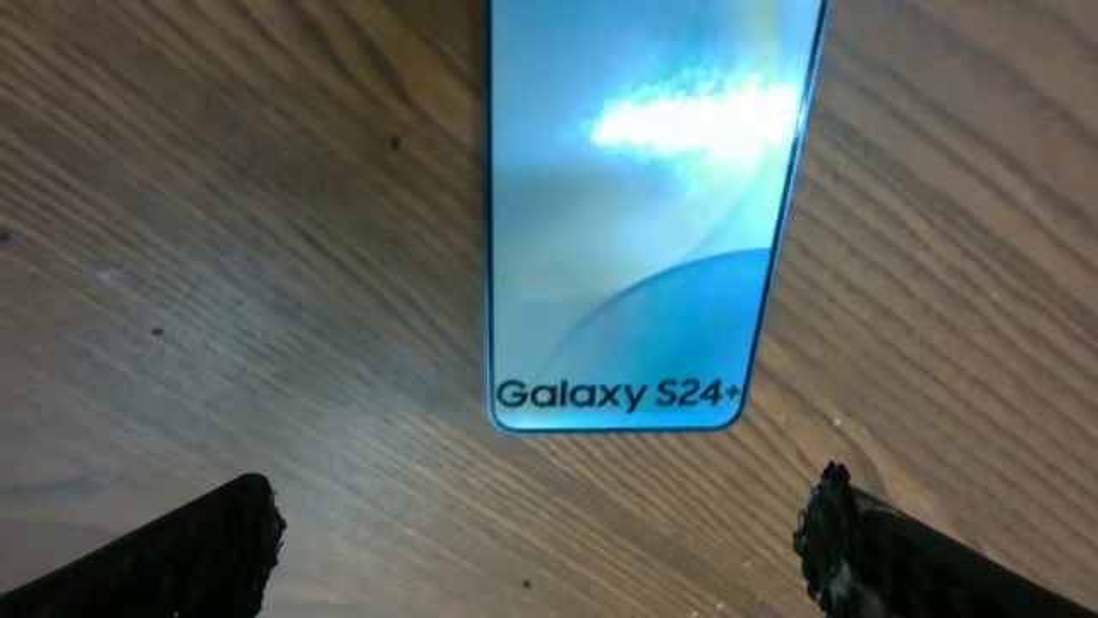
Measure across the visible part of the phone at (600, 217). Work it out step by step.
Actual span ≈ 7.4 cm
Endpoints: (486, 217), (786, 217)
Span in the image = 786 - 486 = 300 px
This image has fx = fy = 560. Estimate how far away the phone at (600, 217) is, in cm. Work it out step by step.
Distance from the camera = focal length * actual span / span in the image = 560 * 7.4 / 300 = 13.8 cm
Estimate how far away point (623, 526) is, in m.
0.19
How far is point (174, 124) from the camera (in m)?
0.13
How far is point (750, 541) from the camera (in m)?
0.20
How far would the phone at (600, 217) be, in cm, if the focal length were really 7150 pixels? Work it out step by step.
Distance from the camera = focal length * actual span / span in the image = 7150 * 7.4 / 300 = 176.4 cm
